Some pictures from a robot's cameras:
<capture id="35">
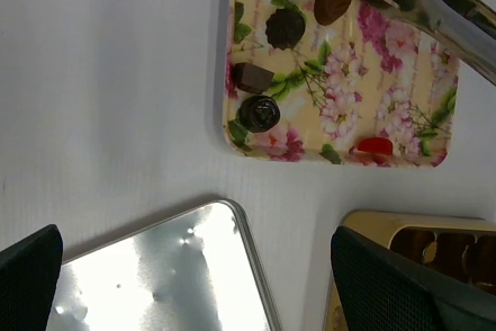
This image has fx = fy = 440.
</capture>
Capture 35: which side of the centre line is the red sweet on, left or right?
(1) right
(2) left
(1)
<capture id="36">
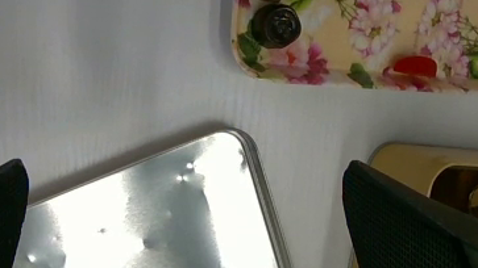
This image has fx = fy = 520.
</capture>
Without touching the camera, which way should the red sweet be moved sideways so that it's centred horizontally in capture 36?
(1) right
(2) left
(2)
